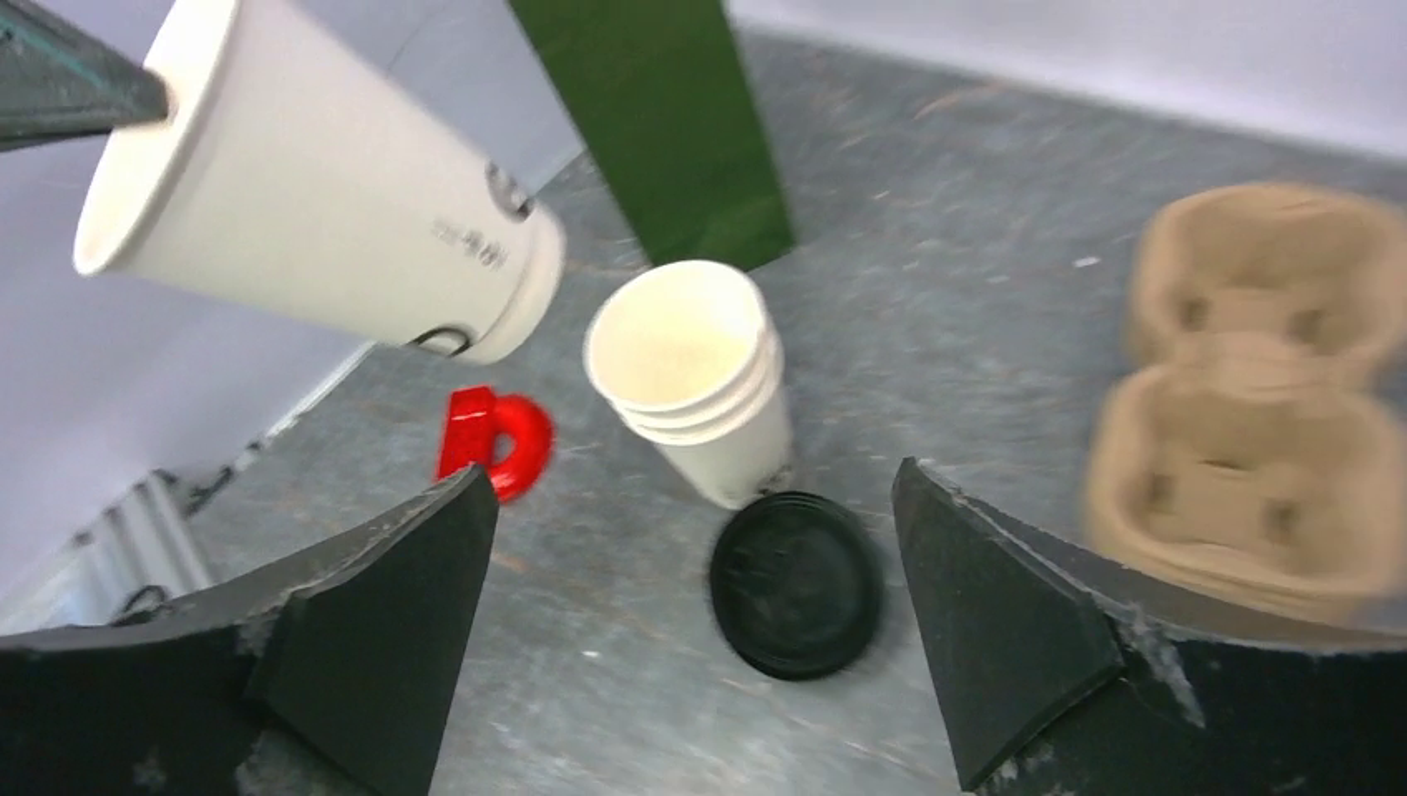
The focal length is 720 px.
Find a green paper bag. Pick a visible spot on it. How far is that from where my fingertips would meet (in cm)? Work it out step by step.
Where the fingertips would meet: at (692, 481), depth ≈ 15.0 cm
Green paper bag: at (637, 57), depth ≈ 40.5 cm
Forward = object depth - fingertip depth = 40.5 - 15.0 = 25.5 cm
Right of the fingertips ≈ -3.4 cm
Down from the fingertips ≈ -21.1 cm
Distance = sqrt(forward^2 + right^2 + down^2) = sqrt(25.5^2 + (-3.4)^2 + (-21.1)^2) = 33.3 cm
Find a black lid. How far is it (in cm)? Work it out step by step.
Position in the image: (793, 571)
Edges: (769, 497), (822, 675)
Apparent size = sqrt((822 - 769)^2 + (675 - 497)^2) = 186 px
Actual size ≈ 9.4 cm
Distance from the camera = focal length * actual size / apparent size = 720 * 9.4 / 186 = 36.4 cm
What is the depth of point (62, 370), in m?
0.559
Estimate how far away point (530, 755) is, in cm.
40.1
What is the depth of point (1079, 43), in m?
0.550
